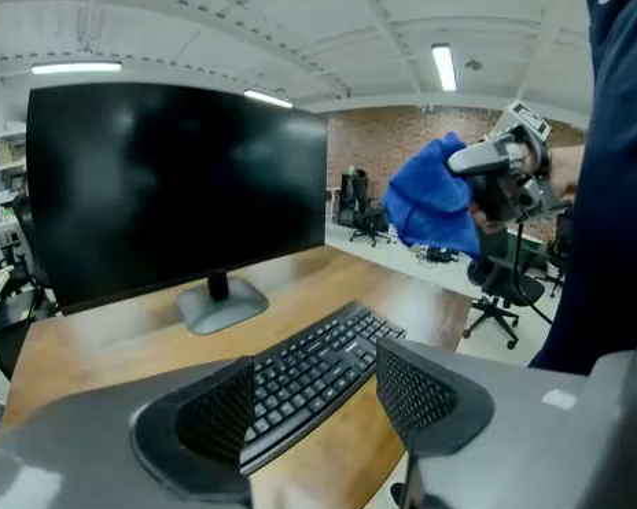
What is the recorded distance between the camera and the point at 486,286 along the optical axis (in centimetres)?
121.5

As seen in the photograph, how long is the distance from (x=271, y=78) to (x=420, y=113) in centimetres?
288.6

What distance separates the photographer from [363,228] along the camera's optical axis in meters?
3.22

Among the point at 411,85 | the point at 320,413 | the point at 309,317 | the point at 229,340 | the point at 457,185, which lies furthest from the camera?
the point at 411,85

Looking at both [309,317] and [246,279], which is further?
[246,279]

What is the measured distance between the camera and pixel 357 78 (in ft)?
10.14

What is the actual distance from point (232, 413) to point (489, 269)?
1.71 metres

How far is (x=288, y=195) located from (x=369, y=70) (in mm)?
3847

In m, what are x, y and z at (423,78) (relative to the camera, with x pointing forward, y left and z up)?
(2.691, -1.853, 3.036)

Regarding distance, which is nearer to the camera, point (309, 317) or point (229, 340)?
point (229, 340)

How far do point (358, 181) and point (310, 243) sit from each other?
3024 millimetres

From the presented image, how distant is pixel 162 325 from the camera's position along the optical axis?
0.35 meters

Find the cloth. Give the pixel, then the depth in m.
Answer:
(434, 195), 0.196 m

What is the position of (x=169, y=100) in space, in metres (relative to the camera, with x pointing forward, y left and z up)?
(0.241, 0.242, 0.249)

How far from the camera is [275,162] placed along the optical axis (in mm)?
420

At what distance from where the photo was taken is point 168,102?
24.0 centimetres

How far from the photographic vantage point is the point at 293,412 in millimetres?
228

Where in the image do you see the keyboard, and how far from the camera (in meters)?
[310,373], 0.286 meters

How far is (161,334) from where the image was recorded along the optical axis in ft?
1.09
